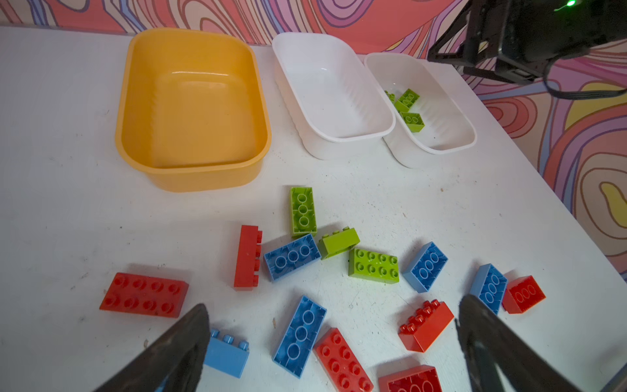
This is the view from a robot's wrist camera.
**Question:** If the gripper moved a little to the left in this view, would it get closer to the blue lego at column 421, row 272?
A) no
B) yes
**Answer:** A) no

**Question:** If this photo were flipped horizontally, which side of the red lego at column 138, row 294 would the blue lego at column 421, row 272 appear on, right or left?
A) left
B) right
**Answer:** A) left

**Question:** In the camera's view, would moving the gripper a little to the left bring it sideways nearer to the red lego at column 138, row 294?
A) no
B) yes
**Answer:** B) yes

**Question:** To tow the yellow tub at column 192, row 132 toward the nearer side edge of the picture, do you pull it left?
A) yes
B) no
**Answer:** A) yes

